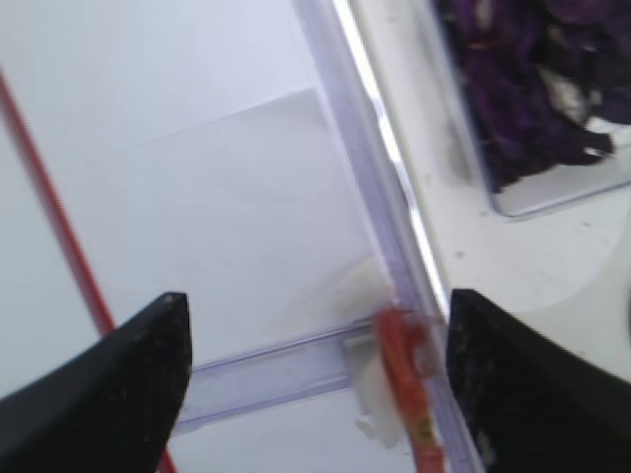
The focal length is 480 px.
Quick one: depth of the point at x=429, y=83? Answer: 0.239 meters
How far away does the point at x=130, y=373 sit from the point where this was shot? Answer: 0.087 meters
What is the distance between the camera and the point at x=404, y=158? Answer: 0.247 meters
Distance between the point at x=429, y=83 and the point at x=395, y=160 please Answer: 0.041 meters
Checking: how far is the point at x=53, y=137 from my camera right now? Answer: 0.255 meters
